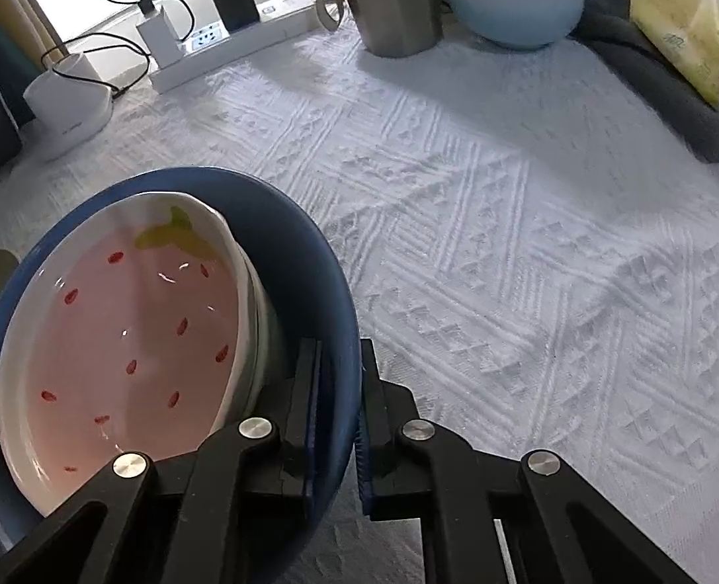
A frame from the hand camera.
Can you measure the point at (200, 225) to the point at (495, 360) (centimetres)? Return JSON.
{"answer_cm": 13.2}
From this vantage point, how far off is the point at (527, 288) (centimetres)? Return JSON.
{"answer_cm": 18.2}
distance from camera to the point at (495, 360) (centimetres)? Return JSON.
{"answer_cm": 17.0}
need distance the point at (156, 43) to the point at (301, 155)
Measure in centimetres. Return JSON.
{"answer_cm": 21.9}
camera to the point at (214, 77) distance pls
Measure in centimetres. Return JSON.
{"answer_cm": 32.6}
